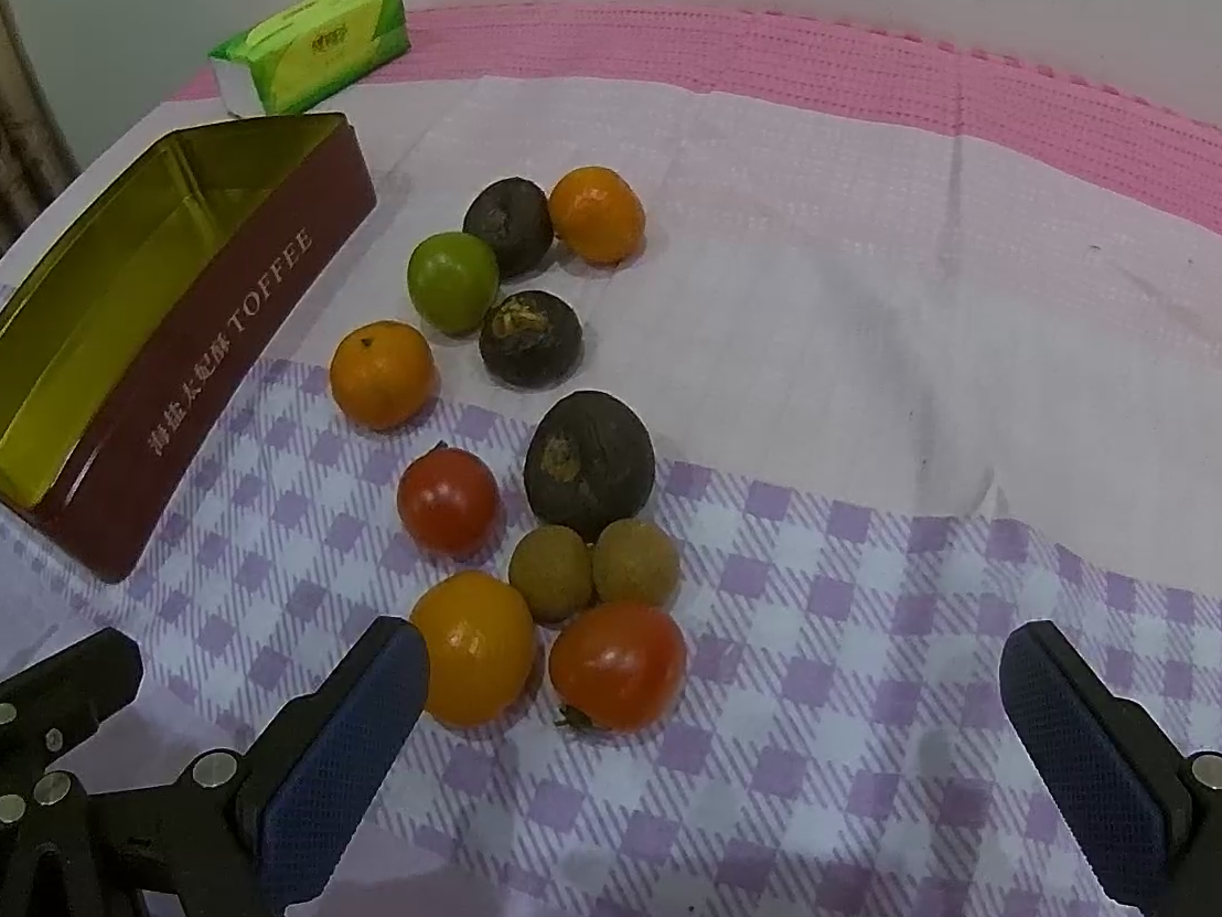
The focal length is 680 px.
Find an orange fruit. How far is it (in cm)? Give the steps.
Location: (596, 213)
Endpoints: (567, 245), (627, 185)
Size in pixels = √((627 − 567)² + (245 − 185)²) = 85 px
Physical size ≈ 3.3 cm
Distance from the camera = focal length × physical size / size in pixels = 680 × 3.3 / 85 = 26.4 cm
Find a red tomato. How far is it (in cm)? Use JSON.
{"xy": [448, 497], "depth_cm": 17.9}
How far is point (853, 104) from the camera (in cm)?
36.2
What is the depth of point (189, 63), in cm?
56.9
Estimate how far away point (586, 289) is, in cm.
26.2
